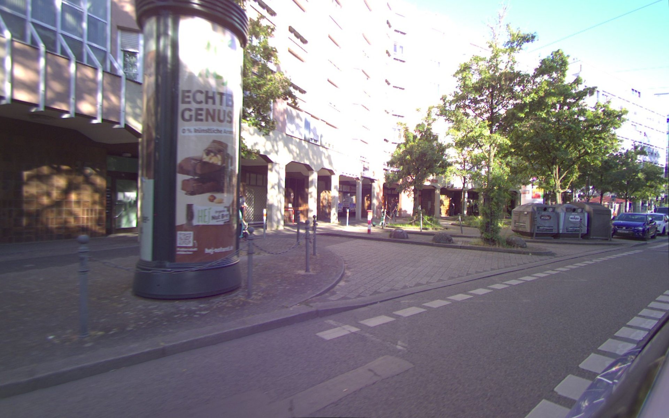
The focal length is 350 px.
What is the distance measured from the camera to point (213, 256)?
523 cm

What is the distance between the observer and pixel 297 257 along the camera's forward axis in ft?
27.7

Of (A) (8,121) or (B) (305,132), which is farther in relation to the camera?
(B) (305,132)

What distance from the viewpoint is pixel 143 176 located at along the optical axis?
17.2 feet

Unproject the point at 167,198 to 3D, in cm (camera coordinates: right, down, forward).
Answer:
(-231, -9, 491)

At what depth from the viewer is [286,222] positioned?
70.0 ft

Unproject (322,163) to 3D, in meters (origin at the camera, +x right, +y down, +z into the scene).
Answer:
(-0.46, -2.46, 21.21)

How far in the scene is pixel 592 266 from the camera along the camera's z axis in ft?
29.9

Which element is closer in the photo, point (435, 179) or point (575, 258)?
point (575, 258)

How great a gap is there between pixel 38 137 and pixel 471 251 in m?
13.7

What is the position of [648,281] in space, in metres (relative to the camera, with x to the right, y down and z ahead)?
(6.73, 1.56, 7.31)

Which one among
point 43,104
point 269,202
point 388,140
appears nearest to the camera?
point 43,104

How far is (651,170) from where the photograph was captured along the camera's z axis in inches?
1421

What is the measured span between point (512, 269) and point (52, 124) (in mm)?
13668

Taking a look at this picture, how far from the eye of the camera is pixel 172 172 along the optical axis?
16.2ft

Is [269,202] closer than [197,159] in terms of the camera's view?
No

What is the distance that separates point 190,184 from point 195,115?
97 cm

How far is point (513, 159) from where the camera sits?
2872cm

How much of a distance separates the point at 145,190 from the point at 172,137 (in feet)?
2.96

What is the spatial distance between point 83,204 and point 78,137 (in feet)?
6.85

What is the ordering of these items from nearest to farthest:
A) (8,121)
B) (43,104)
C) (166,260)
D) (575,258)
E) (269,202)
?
1. (166,260)
2. (43,104)
3. (8,121)
4. (575,258)
5. (269,202)

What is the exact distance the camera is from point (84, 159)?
11289mm

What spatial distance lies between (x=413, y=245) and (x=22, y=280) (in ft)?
34.4
